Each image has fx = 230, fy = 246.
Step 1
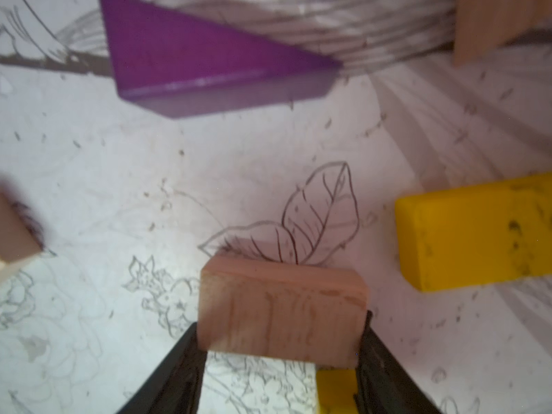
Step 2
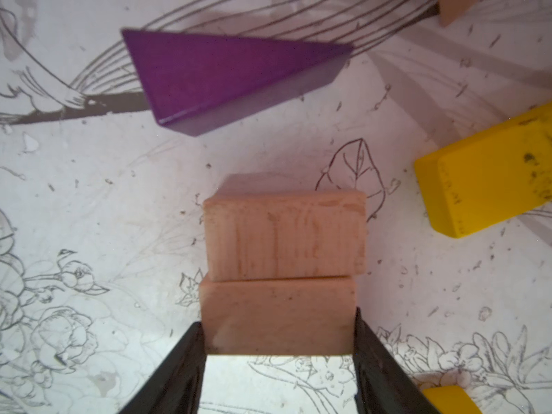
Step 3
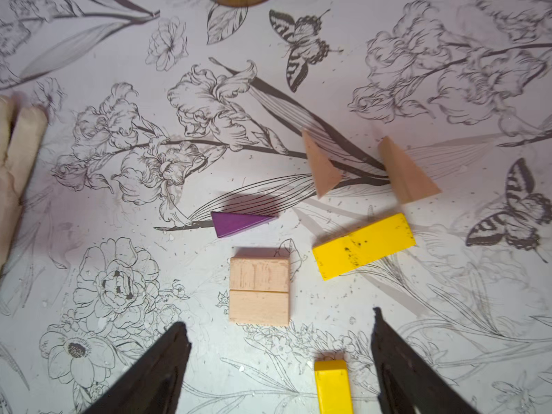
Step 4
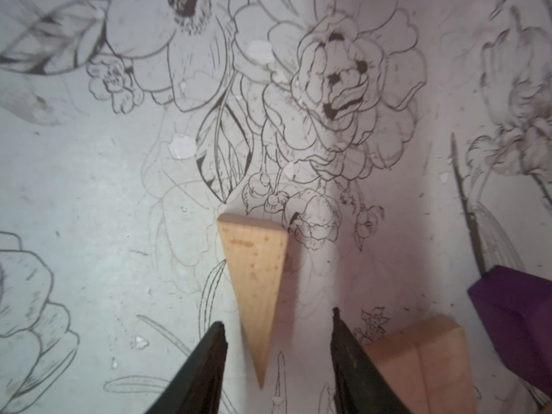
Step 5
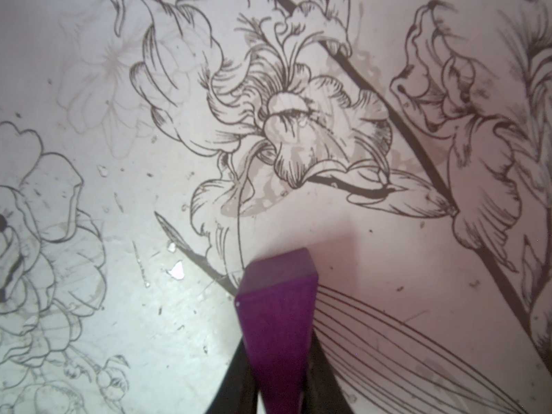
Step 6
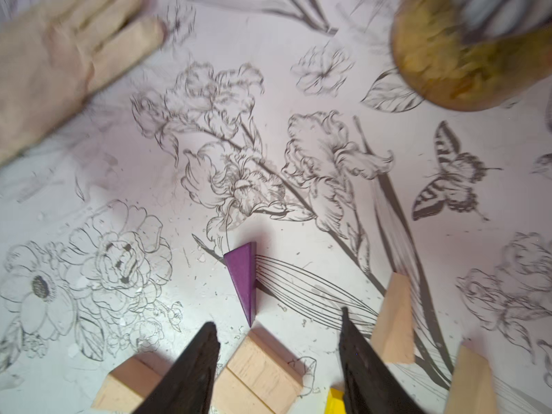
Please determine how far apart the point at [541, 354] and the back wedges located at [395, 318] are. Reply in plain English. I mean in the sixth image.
The vector from the point at [541, 354] to the back wedges located at [395, 318] has a length of 0.139 m.

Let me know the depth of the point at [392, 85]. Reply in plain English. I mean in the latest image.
The point at [392, 85] has a depth from the camera of 0.236 m.

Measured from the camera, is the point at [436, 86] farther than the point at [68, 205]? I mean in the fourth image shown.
yes

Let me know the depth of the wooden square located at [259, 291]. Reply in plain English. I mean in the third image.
Measured from the camera, the wooden square located at [259, 291] is 0.230 m away.

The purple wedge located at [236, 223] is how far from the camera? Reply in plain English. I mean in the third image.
Measured from the camera, the purple wedge located at [236, 223] is 0.222 m away.

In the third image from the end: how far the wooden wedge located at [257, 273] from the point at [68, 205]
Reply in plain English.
The point at [68, 205] lies at a distance from the wooden wedge located at [257, 273] of about 0.088 m.

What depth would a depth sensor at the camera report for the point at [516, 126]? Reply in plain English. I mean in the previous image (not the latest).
The point at [516, 126] is at a depth of 0.090 m.

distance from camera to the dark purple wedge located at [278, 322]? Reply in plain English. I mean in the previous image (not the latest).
The depth of the dark purple wedge located at [278, 322] is 0.070 m.

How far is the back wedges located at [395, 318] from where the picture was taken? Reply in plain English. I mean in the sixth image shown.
In camera coordinates, the back wedges located at [395, 318] have a depth of 0.181 m.

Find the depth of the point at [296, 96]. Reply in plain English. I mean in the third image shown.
The distance between the lens and the point at [296, 96] is 0.254 m.

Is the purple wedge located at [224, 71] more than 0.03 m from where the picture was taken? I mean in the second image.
yes

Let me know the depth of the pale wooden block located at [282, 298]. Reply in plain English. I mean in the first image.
The camera is separated from the pale wooden block located at [282, 298] by 0.080 m.

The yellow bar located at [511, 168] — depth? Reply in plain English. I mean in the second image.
The yellow bar located at [511, 168] lies at roughly 0.081 m from the camera.

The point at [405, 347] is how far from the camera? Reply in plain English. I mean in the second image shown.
The distance between the lens and the point at [405, 347] is 0.109 m.

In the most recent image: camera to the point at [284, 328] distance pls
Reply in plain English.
In camera coordinates, the point at [284, 328] has a depth of 0.213 m.

